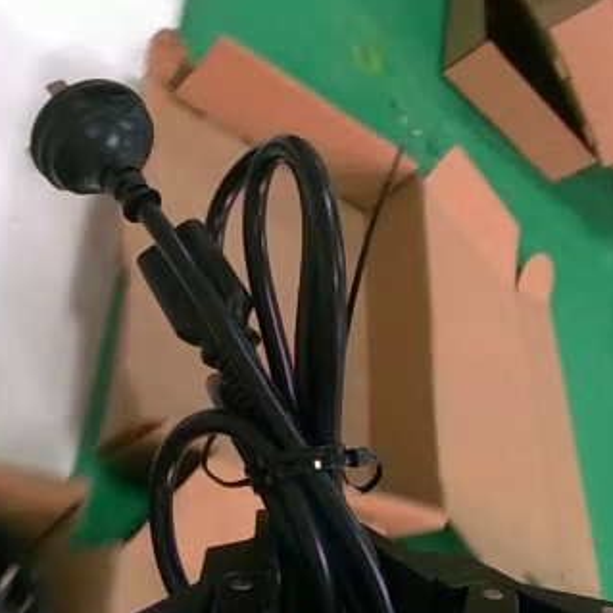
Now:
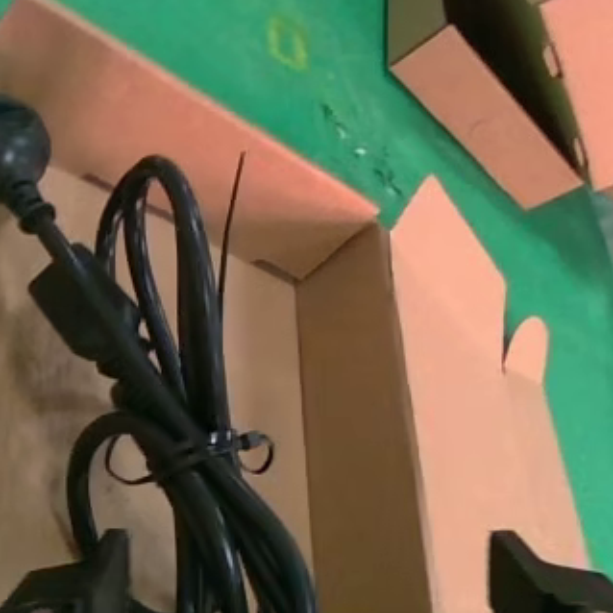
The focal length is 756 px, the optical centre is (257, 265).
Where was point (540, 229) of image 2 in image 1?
[565, 198]
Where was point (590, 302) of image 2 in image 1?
[606, 256]
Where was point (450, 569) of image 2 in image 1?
[449, 369]
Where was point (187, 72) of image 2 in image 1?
[299, 78]
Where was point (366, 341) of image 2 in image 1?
[407, 244]
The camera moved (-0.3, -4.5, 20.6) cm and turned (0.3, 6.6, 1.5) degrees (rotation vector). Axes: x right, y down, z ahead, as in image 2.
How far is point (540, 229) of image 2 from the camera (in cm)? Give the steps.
Same point in image 1: (565, 198)
Lens distortion: small
With the camera's turn undone = (565, 198) rotated by (-0.3, -6.6, -1.5) degrees = (466, 198)
Shift in x = 466 − 540 = -74 px
Pixels from centre = 466 − 257 = 209 px
Depth = (focal length × move right − pixels from centre × move ahead) ÷ shift = (756 × (-0.3) − 209 × 20.6) ÷ (-74) = (-226.8 − 4305.4) ÷ (-74) = -4532.2 ÷ (-74) = 61.2 cm
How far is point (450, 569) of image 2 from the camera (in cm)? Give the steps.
Same point in image 1: (449, 369)
Lens distortion: small
With the camera's turn undone = (449, 369) rotated by (-0.3, -6.6, -1.5) degrees = (361, 367)
Shift in y = 367 − 569 = -202 px
Pixels from centre = 367 − 265 = 102 px
Depth = (focal length × move down − pixels from centre × move ahead) ÷ shift = (756 × (-4.5) − 102 × 20.6) ÷ (-202) = (-3402 − 2101.2) ÷ (-202) = -5503.2 ÷ (-202) = 27.2 cm
